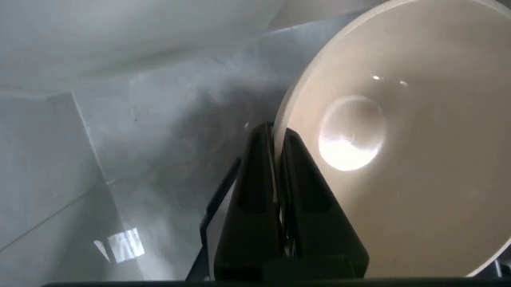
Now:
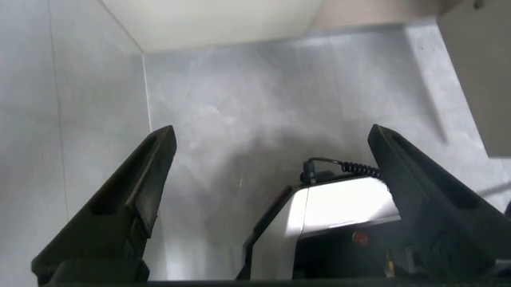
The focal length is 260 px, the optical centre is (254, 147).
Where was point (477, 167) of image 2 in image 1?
hidden
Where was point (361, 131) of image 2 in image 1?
hidden
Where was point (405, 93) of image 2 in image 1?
hidden
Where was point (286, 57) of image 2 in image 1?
[244, 56]
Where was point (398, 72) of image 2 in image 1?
hidden
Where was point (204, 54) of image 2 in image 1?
[144, 68]
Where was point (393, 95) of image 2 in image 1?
hidden
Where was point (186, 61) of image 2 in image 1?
[124, 81]
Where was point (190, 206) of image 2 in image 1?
[163, 236]
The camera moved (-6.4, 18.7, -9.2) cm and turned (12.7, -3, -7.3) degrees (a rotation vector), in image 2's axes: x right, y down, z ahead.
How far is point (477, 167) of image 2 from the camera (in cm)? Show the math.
Same point in image 1: hidden, so can't triangulate
Estimated depth ≈ 79.4 cm
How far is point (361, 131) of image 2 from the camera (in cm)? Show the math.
Same point in image 1: hidden, so can't triangulate
Estimated depth ≈ 76.8 cm
